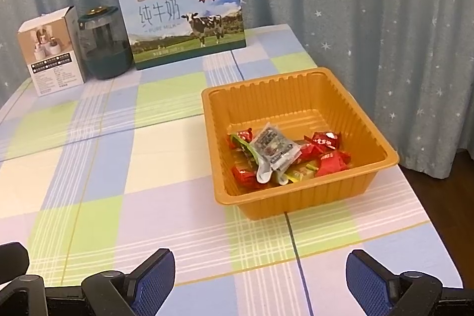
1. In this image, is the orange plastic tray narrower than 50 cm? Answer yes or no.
yes
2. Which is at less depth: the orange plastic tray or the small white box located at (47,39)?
the orange plastic tray
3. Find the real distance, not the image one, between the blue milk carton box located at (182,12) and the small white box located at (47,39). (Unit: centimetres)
about 33.5 cm
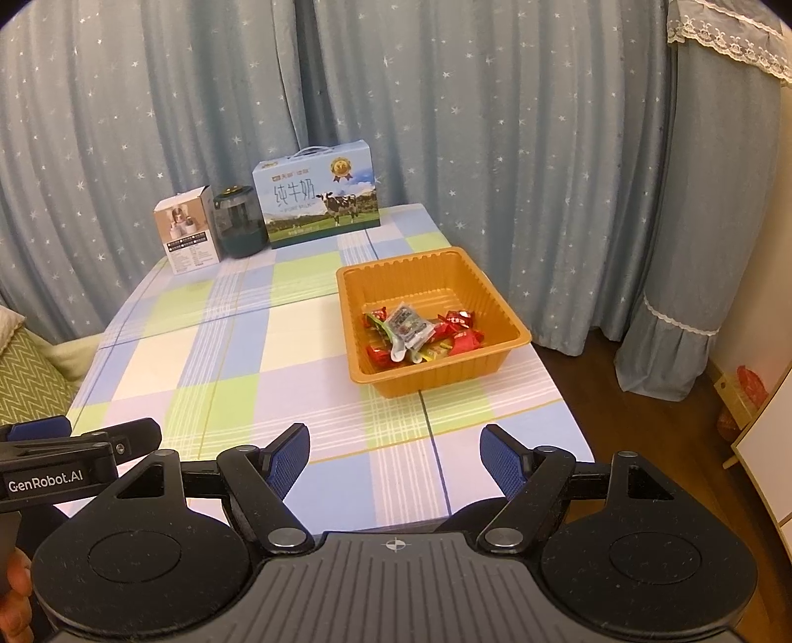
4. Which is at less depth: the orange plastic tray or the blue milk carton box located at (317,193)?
the orange plastic tray
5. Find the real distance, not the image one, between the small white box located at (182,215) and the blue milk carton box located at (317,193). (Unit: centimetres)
about 33.4 cm
